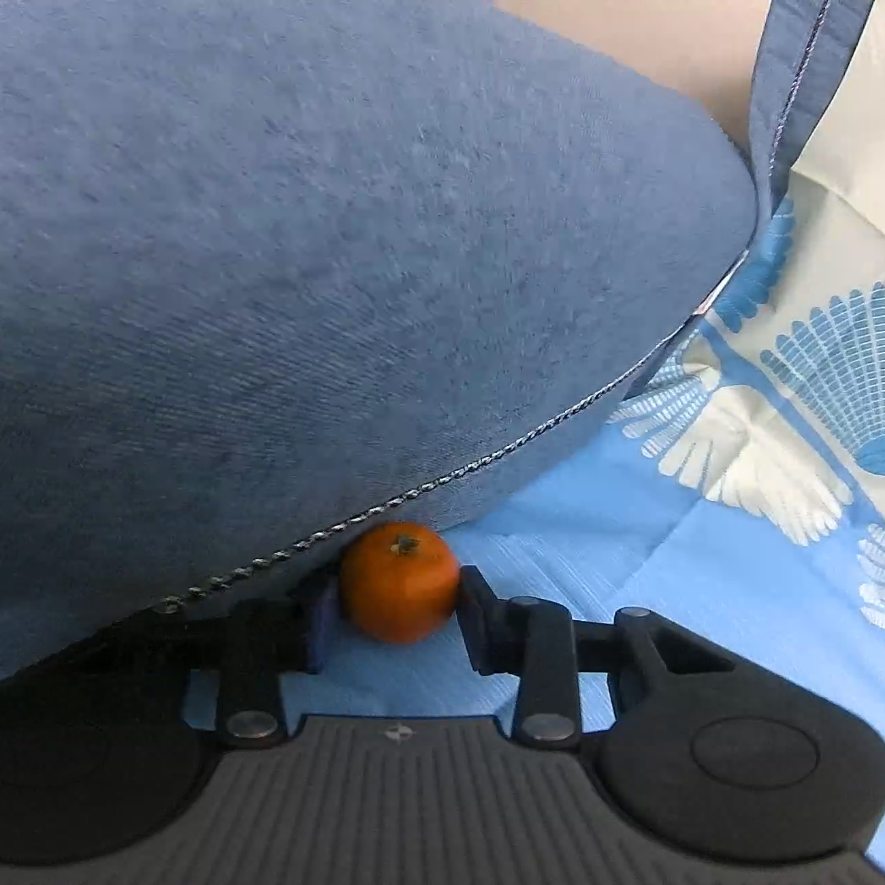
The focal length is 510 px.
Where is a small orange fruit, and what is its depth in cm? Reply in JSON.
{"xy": [399, 576], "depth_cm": 13.4}
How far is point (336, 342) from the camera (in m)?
0.08
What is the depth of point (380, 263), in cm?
7.7
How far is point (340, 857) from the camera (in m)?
0.04
